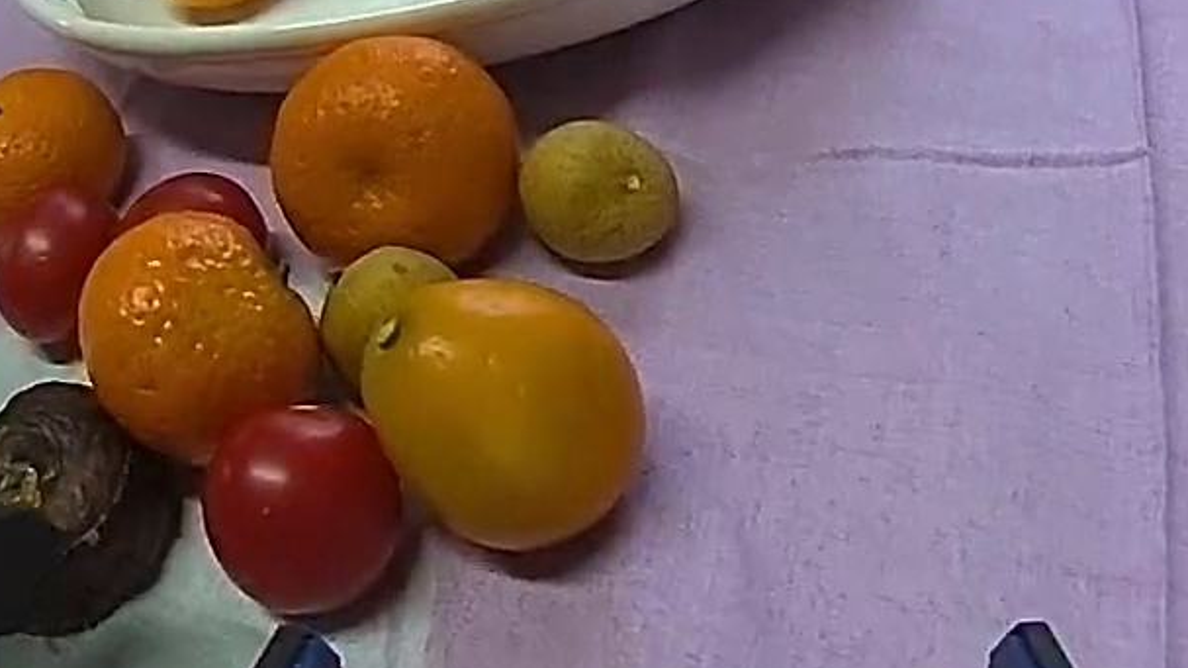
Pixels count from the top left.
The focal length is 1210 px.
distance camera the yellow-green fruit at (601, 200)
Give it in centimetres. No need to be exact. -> 21
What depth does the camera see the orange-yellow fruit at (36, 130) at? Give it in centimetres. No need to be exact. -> 23
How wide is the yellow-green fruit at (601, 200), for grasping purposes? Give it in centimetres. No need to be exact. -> 3
